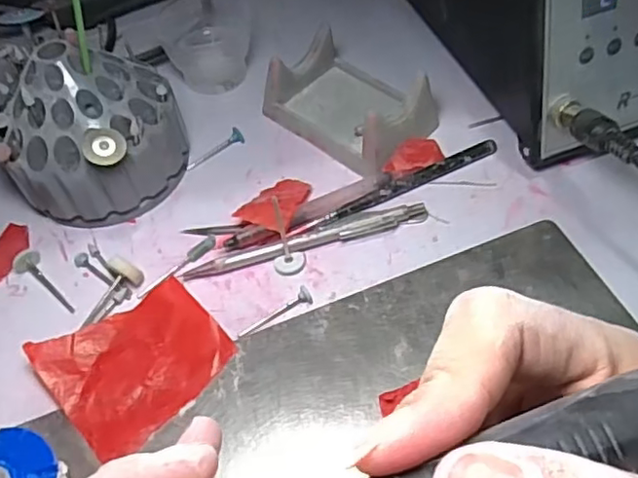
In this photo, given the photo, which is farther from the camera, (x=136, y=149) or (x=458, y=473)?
(x=136, y=149)

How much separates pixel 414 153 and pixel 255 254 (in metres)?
0.115

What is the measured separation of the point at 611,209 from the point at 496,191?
0.209 ft

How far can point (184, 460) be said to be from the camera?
0.142m

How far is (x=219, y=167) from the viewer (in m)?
0.394

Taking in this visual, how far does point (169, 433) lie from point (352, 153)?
190 millimetres

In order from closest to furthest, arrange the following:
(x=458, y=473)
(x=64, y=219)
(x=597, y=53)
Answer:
(x=458, y=473) → (x=597, y=53) → (x=64, y=219)

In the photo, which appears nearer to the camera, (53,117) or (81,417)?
(81,417)

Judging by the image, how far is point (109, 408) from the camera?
0.301 m

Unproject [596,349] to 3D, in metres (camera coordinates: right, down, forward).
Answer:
(0.063, 0.025, 0.138)

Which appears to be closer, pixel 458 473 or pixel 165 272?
pixel 458 473

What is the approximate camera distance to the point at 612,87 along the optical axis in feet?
1.129

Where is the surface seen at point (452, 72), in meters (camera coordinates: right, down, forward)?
(0.092, -0.115, 0.430)

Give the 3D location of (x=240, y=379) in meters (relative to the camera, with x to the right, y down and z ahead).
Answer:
(-0.039, 0.070, 0.306)

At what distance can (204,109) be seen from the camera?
42.8 centimetres

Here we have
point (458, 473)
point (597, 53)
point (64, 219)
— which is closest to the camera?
point (458, 473)

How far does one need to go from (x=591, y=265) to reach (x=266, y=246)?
0.176 metres

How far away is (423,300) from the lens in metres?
0.323

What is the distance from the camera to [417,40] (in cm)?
45.8

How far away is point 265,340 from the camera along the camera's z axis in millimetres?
318

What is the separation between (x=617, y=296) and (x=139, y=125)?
0.270 meters

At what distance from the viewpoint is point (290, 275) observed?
34.1 centimetres

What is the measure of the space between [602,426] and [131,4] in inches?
19.16
